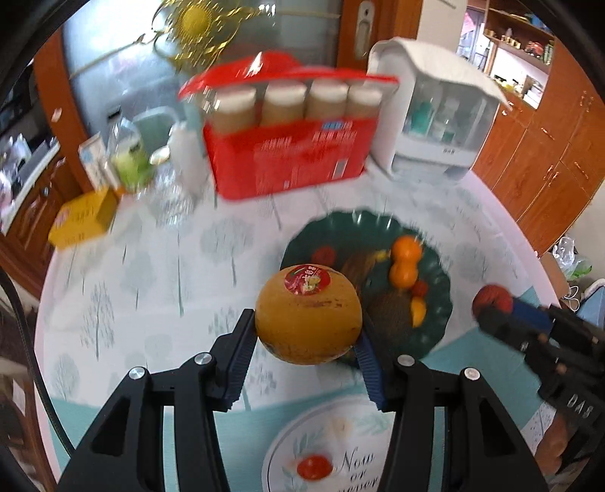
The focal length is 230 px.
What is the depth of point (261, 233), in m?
0.357
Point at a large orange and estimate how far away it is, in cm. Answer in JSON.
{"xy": [307, 314], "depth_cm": 9.3}
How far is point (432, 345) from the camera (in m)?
0.242
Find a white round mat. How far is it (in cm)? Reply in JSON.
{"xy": [340, 435], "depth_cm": 20.4}
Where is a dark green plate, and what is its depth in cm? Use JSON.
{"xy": [441, 303], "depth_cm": 27.8}
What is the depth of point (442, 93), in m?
0.291
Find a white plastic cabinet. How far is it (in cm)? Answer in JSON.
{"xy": [435, 125], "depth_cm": 35.6}
